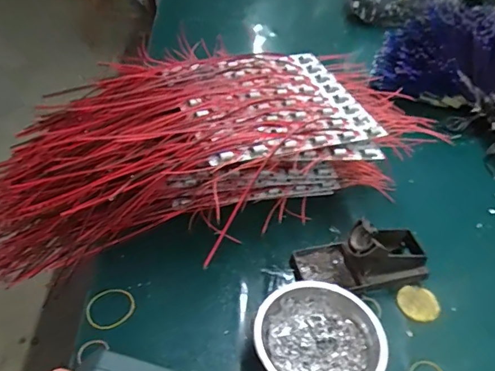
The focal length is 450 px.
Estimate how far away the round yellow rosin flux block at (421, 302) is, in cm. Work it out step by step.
Opposite edges: (396, 304), (439, 304)
Physical size ≈ 5.0 cm
Apparent size = 439 − 396 = 43 px
Distance from the camera = focal length × physical size / apparent size = 450 × 5.0 / 43 = 52.3 cm
